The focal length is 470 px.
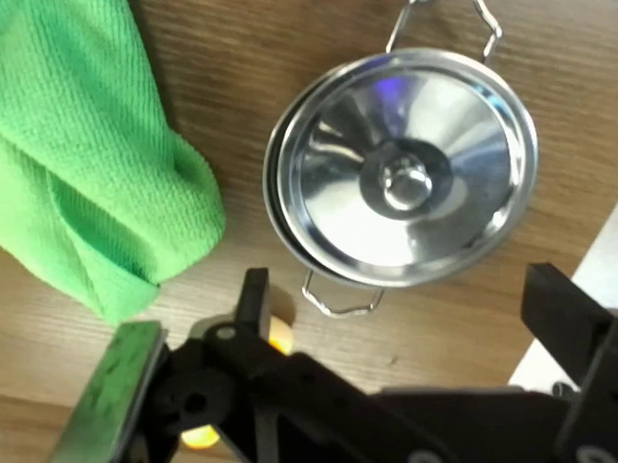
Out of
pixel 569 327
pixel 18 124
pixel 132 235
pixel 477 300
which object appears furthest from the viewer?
pixel 477 300

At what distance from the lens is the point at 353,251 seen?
0.20 metres

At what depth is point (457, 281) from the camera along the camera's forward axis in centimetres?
23.8

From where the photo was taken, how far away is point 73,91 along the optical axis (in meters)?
0.17

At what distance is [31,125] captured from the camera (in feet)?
0.54

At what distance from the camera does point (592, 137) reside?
0.20 meters

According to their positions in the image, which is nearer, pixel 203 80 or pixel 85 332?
pixel 203 80

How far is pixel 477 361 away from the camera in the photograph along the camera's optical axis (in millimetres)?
261

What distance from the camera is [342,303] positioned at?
0.810 feet

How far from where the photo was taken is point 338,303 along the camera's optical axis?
24.7 cm

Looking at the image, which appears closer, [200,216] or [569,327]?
[569,327]

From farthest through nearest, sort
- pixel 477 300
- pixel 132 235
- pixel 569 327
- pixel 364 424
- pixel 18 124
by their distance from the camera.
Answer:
pixel 477 300 → pixel 132 235 → pixel 18 124 → pixel 569 327 → pixel 364 424

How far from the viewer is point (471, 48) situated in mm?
191

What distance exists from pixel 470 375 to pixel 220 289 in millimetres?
148

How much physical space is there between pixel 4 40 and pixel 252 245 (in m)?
0.13

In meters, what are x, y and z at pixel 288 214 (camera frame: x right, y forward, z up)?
(-0.008, 0.197, 0.007)

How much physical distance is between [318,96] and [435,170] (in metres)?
0.06

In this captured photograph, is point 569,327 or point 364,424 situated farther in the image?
point 569,327

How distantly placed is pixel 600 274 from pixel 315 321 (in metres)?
1.00

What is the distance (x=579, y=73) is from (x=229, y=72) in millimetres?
146

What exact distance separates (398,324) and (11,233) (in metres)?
0.19

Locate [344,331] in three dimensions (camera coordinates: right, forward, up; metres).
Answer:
(0.019, 0.256, -0.054)

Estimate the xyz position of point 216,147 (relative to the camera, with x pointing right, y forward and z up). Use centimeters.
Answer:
(-4.2, 21.4, 3.8)
